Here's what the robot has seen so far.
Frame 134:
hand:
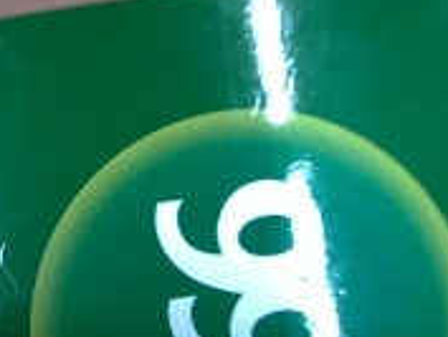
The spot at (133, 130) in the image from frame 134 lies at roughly 6.5 cm from the camera.
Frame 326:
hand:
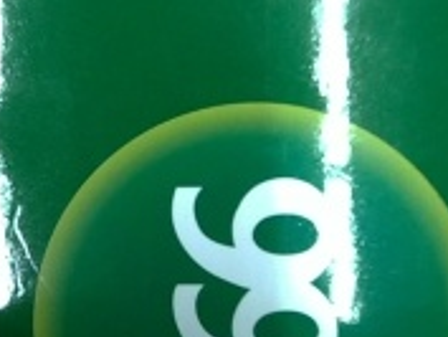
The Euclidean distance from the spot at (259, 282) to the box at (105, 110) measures 2.8 cm.
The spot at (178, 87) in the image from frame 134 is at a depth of 6.6 cm.
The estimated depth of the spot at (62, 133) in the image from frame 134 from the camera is 6.5 cm.
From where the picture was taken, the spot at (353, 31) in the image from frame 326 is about 6.8 cm away.
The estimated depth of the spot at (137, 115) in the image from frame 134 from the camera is 6.6 cm.
